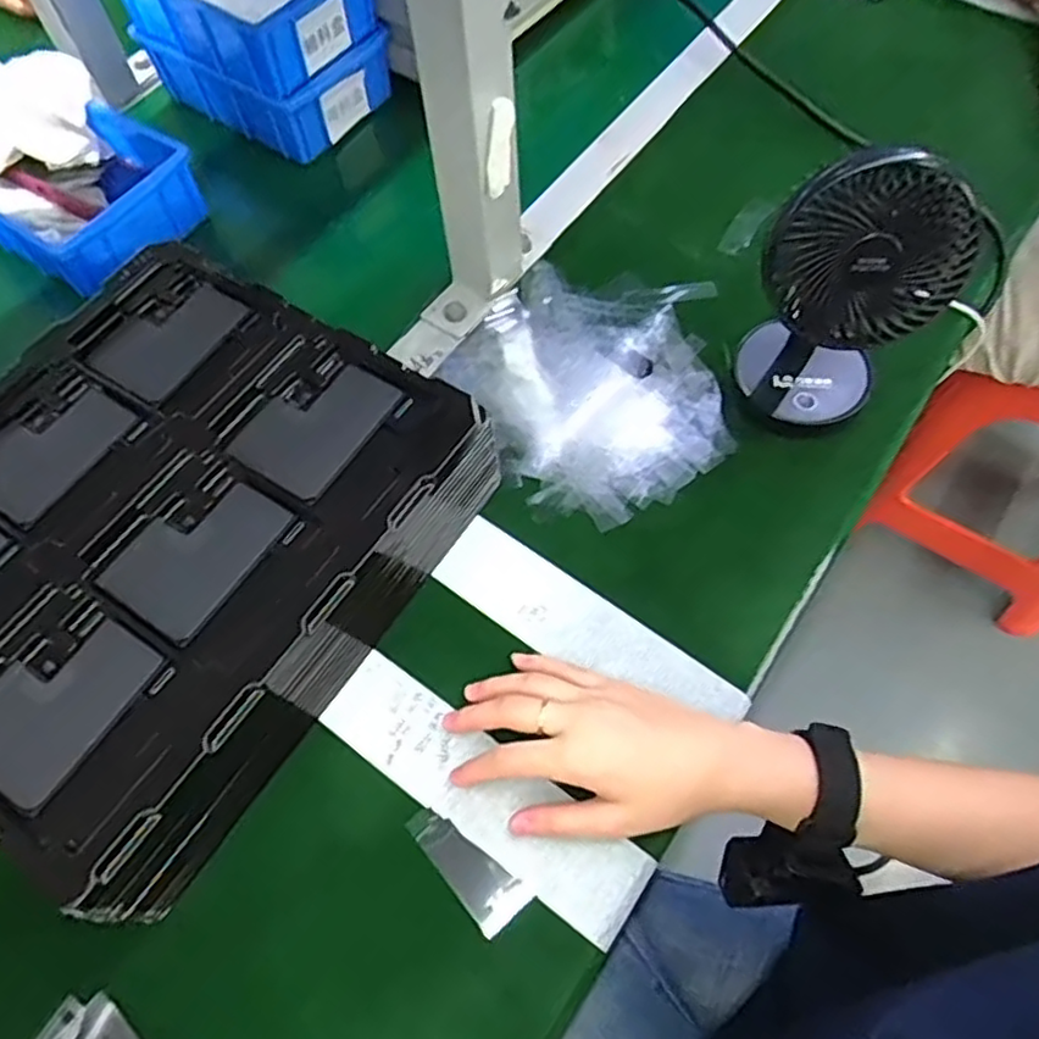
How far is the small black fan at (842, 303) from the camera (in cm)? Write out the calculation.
Endpoints: (949, 165), (743, 399)
True size ≈ 18.9 cm
Size in the image = √((949 − 743)² + (399 − 165)²) = 312 px
Focal length ≈ 760 px
Depth = focal length × true size ÷ size in the image = 760 × 18.9 ÷ 312 = 46.0 cm
